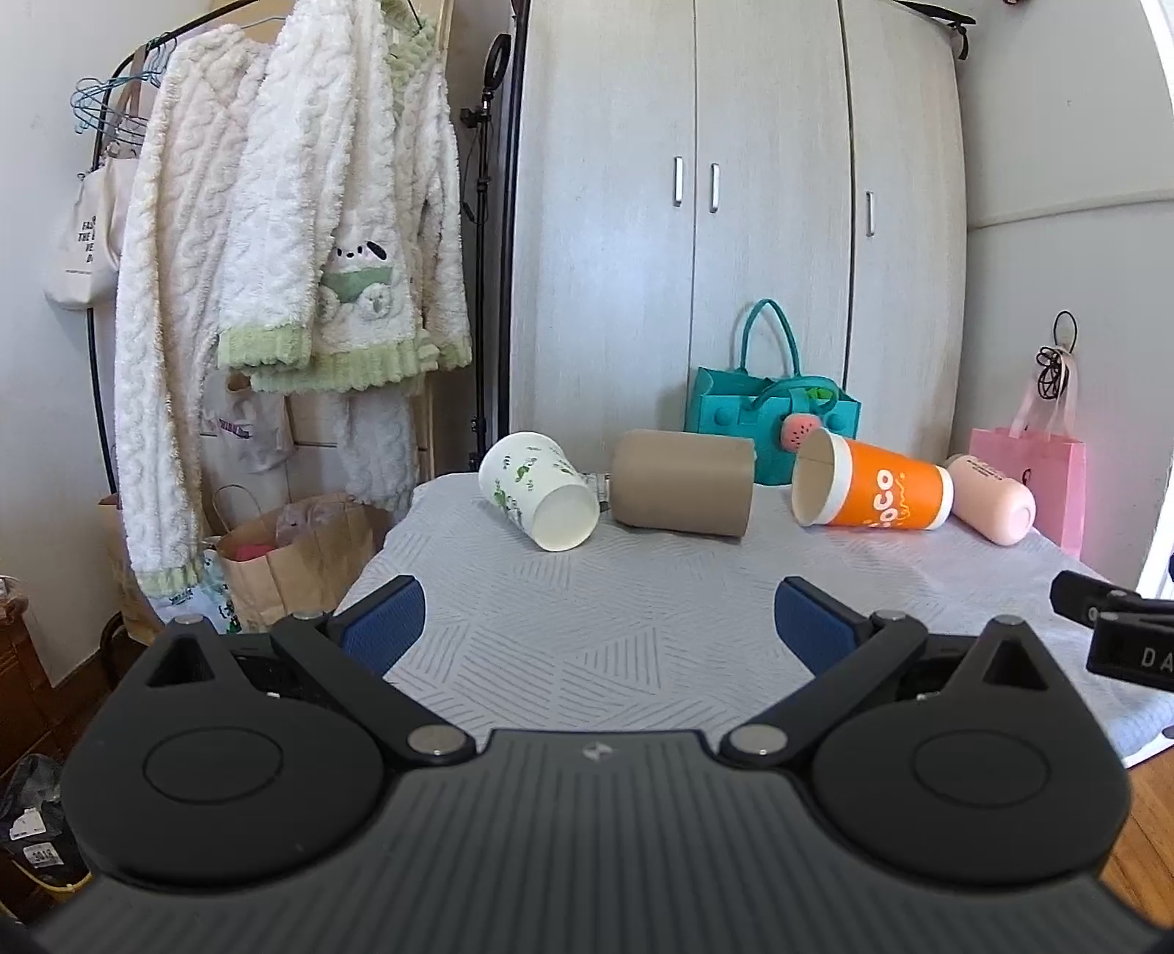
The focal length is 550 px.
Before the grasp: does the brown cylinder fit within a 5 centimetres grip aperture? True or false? false
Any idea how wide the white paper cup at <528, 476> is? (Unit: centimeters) 5.7 centimetres
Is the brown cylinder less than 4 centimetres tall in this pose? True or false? false
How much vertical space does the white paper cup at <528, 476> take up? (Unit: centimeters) 6.0 centimetres
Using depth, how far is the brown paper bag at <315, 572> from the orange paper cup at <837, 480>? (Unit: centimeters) 85.3 centimetres
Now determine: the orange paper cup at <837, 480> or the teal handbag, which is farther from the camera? the teal handbag
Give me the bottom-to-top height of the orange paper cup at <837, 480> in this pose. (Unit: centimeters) 7.1 centimetres
